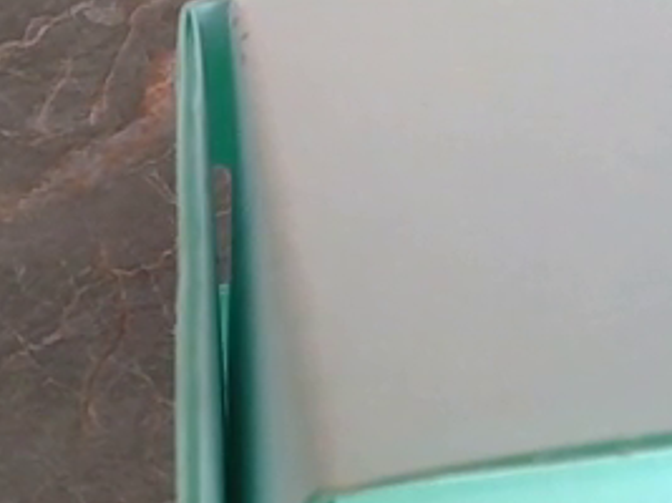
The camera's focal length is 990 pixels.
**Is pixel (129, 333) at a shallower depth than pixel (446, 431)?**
Nope

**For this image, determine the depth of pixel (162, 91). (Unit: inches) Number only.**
10

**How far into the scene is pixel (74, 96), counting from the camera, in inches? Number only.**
10

